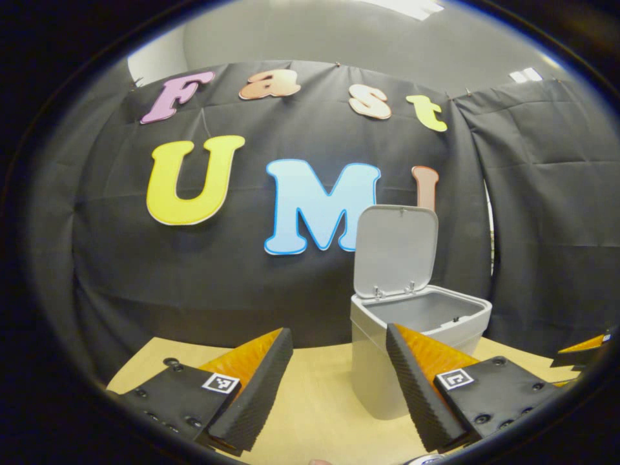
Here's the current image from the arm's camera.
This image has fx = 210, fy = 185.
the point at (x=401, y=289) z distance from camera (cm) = 39
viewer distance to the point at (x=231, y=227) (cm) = 55
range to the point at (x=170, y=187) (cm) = 51
